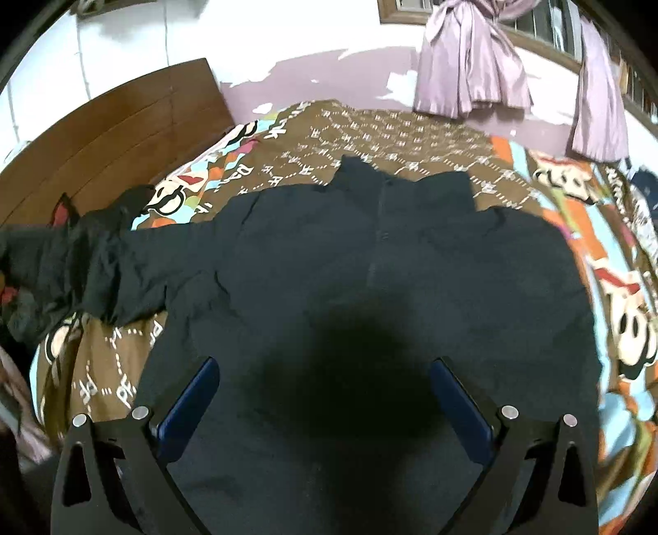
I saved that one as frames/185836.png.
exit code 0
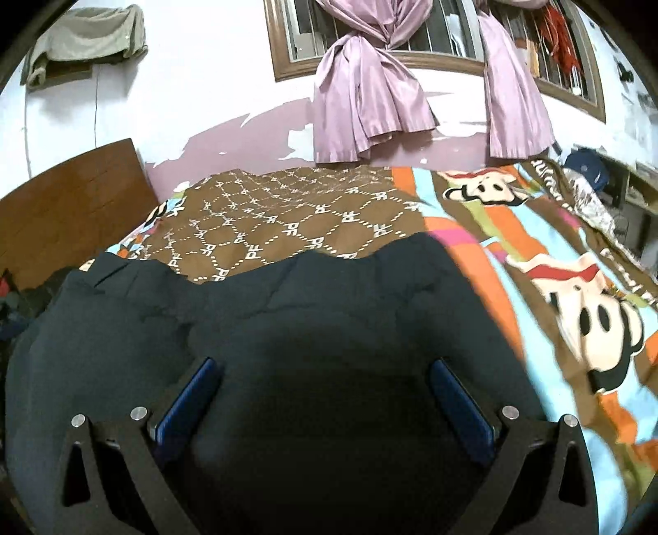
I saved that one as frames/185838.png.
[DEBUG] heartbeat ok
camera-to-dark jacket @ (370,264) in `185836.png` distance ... 28.9 centimeters
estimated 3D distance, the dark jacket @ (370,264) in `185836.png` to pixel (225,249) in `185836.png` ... 18.7 centimeters
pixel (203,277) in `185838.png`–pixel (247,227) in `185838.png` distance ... 14.8 centimeters
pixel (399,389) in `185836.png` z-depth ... 19.6 centimeters
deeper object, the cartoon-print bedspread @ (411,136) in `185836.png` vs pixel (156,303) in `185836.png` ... the cartoon-print bedspread @ (411,136) in `185836.png`
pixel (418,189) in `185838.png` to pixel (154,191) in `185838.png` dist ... 139.8 centimeters
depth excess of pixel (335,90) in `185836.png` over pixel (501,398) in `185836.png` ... 73.1 centimeters
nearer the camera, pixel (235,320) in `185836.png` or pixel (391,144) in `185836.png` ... pixel (235,320) in `185836.png`
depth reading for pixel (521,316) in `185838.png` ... 20.3 centimeters
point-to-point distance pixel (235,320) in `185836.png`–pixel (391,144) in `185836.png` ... 66.6 centimeters
